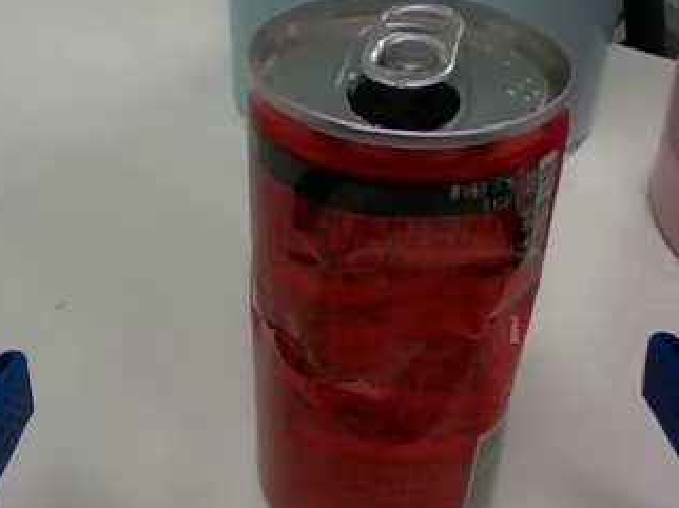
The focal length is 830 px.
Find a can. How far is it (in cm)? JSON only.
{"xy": [403, 194], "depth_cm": 11.6}
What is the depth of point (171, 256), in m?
0.248
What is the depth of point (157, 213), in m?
0.267
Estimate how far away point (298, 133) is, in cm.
11.8
